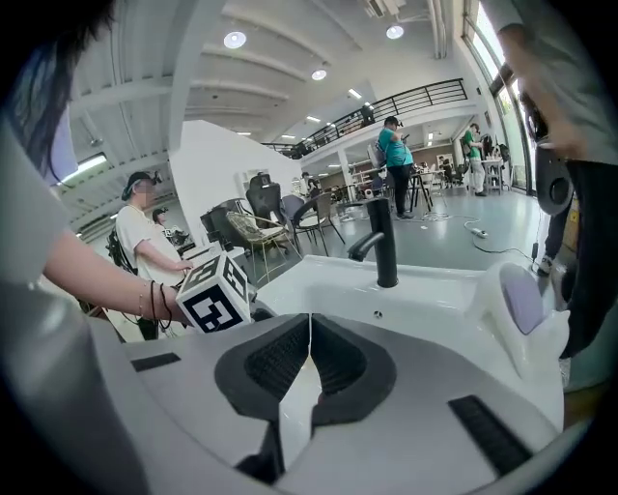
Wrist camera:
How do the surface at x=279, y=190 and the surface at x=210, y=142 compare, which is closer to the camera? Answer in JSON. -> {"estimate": "surface at x=279, y=190"}
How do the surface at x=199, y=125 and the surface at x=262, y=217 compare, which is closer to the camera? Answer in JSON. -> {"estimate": "surface at x=262, y=217"}
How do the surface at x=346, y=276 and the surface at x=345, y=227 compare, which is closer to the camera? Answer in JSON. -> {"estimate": "surface at x=346, y=276"}
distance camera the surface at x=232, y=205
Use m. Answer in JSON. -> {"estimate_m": 2.41}
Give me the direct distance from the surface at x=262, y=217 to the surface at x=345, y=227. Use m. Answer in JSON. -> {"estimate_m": 1.49}
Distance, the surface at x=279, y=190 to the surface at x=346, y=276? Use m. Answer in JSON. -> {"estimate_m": 1.93}
